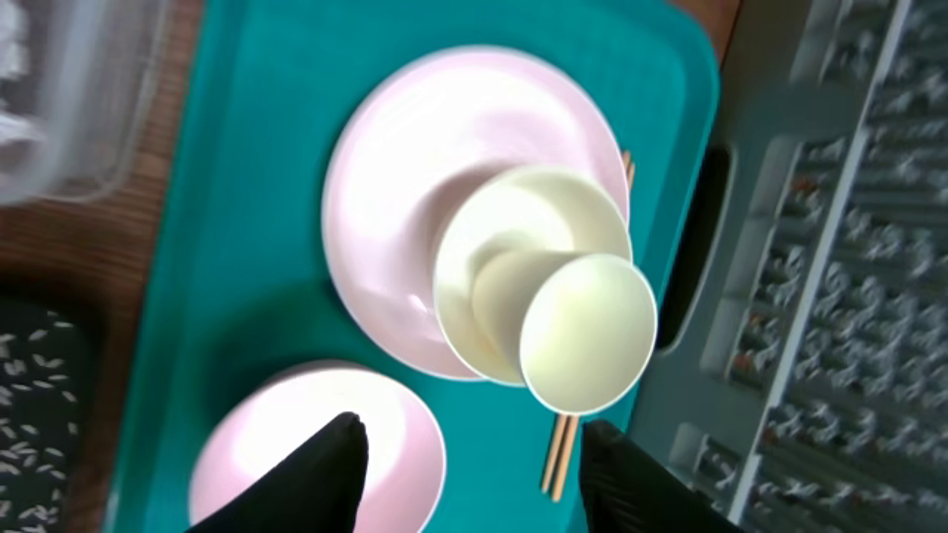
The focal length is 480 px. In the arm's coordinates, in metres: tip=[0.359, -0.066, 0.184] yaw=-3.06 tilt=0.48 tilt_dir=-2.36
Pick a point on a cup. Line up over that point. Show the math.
Cup: pixel (590, 333)
Where the gripper would land: (351, 284)
Error right in the image ≈ 0.117 m
Error up in the image ≈ -0.026 m
Image right, in the arm's axes = (cos(yaw), sin(yaw)) = (cos(-3.06), sin(-3.06)) = (-0.997, -0.082)
Image up, in the arm's axes = (-sin(yaw), cos(yaw)) = (0.082, -0.997)
Move = error right * image right + error up * image up = 0.117 * (-0.997, -0.082) + (-0.026) * (0.082, -0.997) = (-0.119, 0.016) m
Goal = tip + move = (0.359, -0.066) + (-0.119, 0.016) = (0.240, -0.050) m
Distance to move = sqrt((-0.119)^2 + 0.016^2) = 0.120 m
Lined up already (within 0.02 m)? 0.120 >= 0.02, so no
